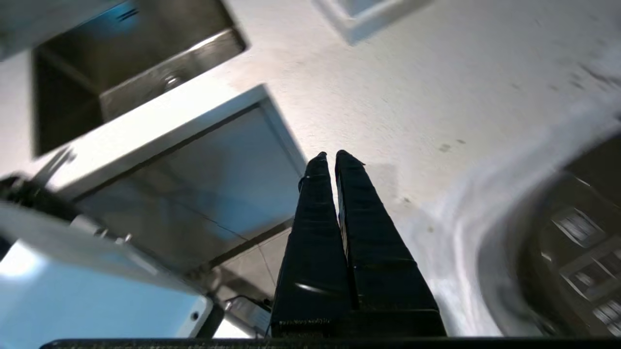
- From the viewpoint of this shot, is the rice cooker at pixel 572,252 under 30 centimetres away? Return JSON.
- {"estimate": true}
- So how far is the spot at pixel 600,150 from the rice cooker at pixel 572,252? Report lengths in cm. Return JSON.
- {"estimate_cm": 11.2}
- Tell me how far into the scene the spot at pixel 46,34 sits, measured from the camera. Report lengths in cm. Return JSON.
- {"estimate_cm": 82.5}
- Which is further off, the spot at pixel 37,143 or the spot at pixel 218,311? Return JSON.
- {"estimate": "spot at pixel 37,143"}
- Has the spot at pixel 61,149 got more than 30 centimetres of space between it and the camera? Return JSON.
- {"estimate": true}
